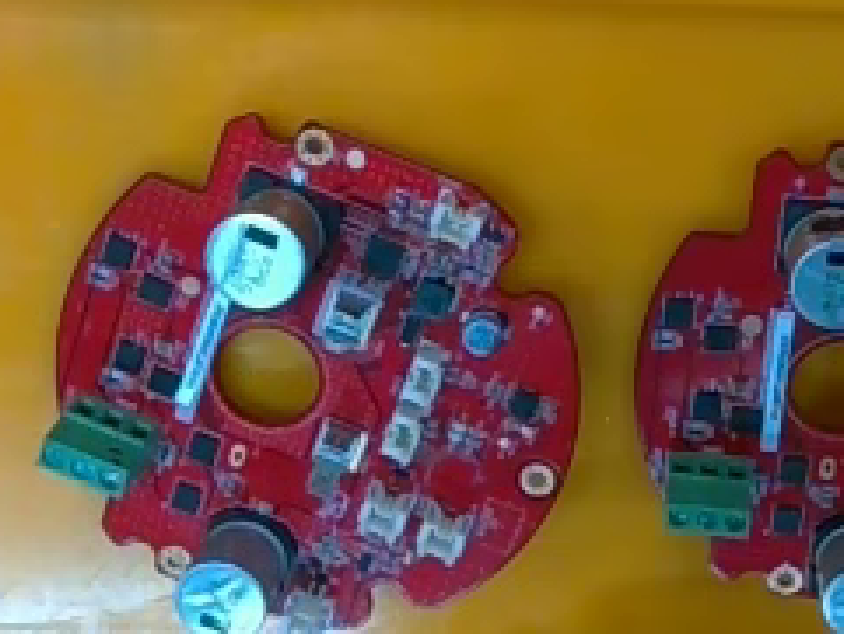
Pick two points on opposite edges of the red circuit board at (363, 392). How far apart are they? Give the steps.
Actual size ≈ 9.0 cm
Edges: (78, 272), (562, 476)
Size in the image = √((562 − 78)² + (476 − 272)²) = 525 px
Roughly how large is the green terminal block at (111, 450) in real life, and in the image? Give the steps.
Actual size ≈ 1.7 cm
Edges: (53, 427), (148, 465)
Size in the image = √((148 − 53)² + (465 − 427)²) = 102 px
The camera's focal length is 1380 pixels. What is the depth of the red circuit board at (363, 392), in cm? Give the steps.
Distance from the camera = focal length × actual size / size in the image = 1380 × 9.0 / 525 = 23.7 cm
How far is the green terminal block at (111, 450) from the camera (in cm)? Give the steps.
Distance from the camera = focal length × actual size / size in the image = 1380 × 1.7 / 102 = 23.0 cm
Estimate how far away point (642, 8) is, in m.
0.23
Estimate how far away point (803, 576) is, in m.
0.26
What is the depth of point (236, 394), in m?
0.24
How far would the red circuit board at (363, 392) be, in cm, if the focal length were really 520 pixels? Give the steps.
Distance from the camera = focal length × actual size / size in the image = 520 × 9.0 / 525 = 8.9 cm
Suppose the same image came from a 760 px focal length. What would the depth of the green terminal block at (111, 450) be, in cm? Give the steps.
Distance from the camera = focal length × actual size / size in the image = 760 × 1.7 / 102 = 12.7 cm
